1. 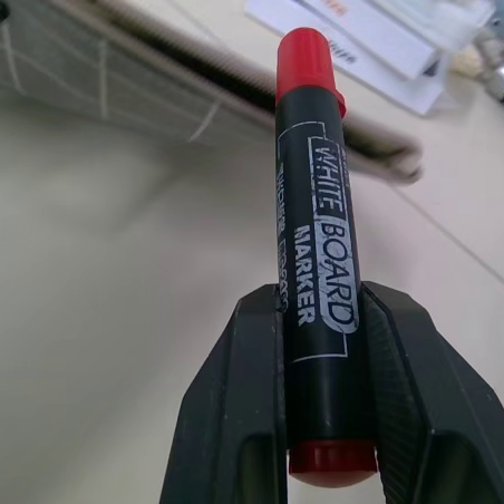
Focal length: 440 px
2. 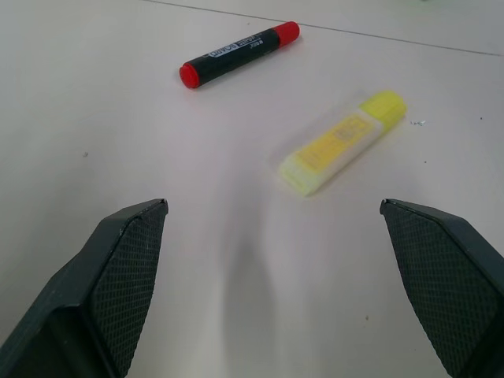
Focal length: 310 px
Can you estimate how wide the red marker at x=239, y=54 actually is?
About 2 cm, judging by the image.
